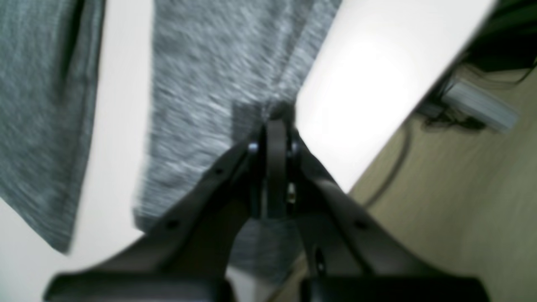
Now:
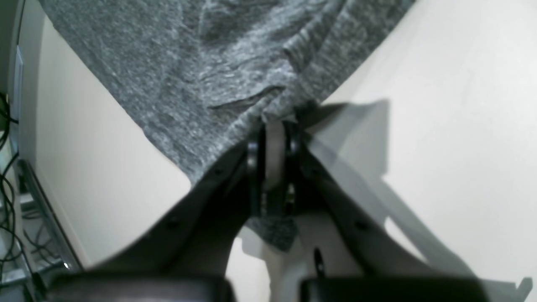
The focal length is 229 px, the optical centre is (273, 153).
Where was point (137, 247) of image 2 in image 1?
on the gripper
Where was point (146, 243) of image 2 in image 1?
on the gripper
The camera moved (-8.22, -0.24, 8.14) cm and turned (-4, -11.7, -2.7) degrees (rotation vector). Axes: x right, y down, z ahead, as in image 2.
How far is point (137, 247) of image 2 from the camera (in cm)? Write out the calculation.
Match in image 1: it moves with the camera, so can't triangulate
Depth ≈ 5.6 cm
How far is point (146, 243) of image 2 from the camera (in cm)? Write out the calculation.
Match in image 1: it moves with the camera, so can't triangulate
Depth ≈ 5.7 cm
